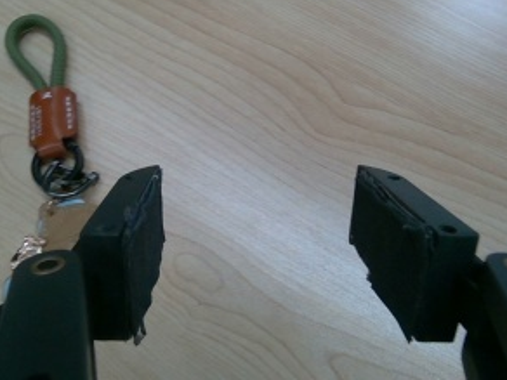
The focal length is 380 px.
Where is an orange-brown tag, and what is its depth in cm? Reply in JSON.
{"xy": [52, 101], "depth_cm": 19.9}
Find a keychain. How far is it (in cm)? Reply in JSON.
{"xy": [63, 181], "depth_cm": 18.8}
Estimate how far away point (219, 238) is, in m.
0.181
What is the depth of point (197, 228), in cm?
18.3
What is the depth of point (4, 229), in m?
0.185
